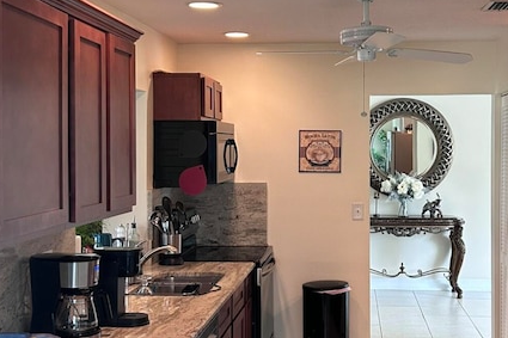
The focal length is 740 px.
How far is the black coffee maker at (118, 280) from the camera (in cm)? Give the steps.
Endpoints: (115, 247), (124, 328)
Real size ≈ 35.5 cm
Apparent size = √((124 − 115)² + (328 − 247)²) = 81 px
Distance = focal length × real size / apparent size = 740 × 35.5 / 81 = 324.3 cm
